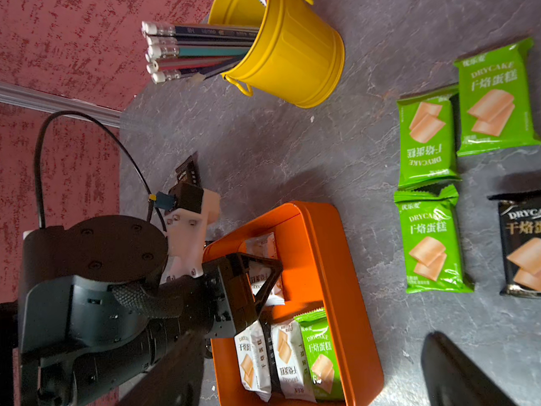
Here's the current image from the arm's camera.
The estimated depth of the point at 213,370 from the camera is 45.7 centimetres.
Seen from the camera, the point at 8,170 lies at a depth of 73.1 centimetres.
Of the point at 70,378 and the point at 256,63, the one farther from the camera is the point at 256,63.
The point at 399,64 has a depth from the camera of 25.3 centimetres.
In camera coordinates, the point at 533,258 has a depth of 16.5 centimetres.
